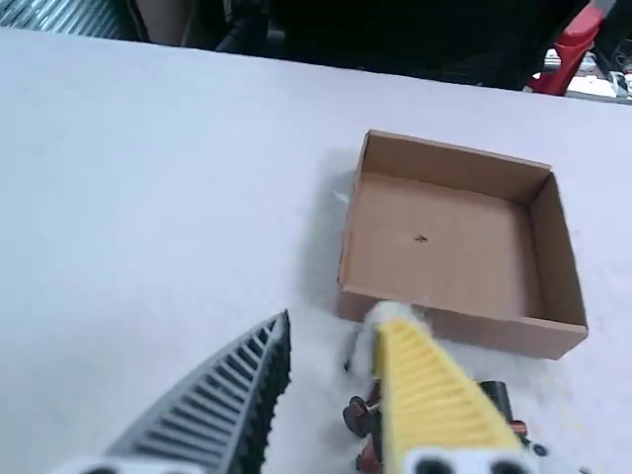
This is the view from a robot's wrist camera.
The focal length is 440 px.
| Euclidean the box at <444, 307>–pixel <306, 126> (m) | 0.240 |
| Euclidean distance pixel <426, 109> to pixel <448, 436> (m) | 0.440 |
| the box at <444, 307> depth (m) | 0.275 |
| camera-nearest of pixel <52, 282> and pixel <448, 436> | pixel <448, 436> |
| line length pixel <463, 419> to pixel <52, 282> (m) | 0.301 |
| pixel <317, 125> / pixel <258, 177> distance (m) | 0.093 |
